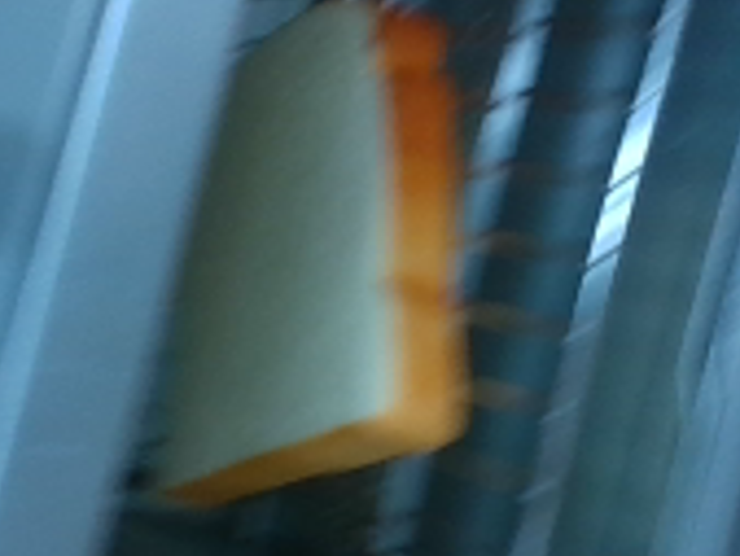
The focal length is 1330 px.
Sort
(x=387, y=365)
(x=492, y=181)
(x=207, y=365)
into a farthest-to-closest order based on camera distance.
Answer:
1. (x=492, y=181)
2. (x=207, y=365)
3. (x=387, y=365)

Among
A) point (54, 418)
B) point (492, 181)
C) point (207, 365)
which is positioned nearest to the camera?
point (54, 418)

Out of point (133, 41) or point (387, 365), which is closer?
point (133, 41)

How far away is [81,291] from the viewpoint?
242mm

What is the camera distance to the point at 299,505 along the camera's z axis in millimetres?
433

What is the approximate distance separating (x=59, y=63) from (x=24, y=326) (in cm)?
5.1

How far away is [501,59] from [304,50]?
0.249 feet

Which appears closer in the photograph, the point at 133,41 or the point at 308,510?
the point at 133,41

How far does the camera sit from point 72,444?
0.794 feet

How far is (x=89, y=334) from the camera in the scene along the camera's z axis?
243 mm

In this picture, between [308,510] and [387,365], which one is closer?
[387,365]

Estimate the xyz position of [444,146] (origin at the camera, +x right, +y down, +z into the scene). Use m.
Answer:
(0.019, -0.033, 0.336)

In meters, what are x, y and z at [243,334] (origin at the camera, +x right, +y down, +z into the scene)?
(-0.034, 0.015, 0.352)

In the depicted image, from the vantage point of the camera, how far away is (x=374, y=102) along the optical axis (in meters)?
0.335

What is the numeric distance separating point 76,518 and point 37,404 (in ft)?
0.073

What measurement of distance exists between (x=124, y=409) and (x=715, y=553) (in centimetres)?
14.4

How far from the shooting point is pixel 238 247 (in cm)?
36.6

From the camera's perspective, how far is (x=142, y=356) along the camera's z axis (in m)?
0.246

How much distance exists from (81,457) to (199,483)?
0.117m

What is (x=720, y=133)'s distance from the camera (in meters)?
0.354

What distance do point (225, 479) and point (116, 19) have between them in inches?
5.74

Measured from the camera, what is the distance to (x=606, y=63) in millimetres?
395

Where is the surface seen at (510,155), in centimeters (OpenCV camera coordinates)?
(4.3, -3.8, 41.3)
